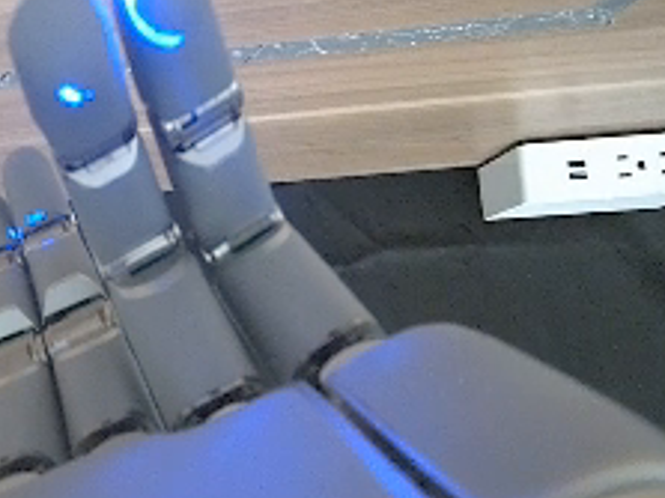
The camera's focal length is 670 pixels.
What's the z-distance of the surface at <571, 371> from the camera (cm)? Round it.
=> About 64 cm
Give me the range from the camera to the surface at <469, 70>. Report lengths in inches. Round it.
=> About 17 in
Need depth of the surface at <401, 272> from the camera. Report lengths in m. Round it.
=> About 0.63 m
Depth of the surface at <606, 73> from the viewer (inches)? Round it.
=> About 18 in
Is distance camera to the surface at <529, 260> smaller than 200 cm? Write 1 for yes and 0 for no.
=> 1
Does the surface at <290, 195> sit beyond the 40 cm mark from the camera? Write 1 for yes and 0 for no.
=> 1
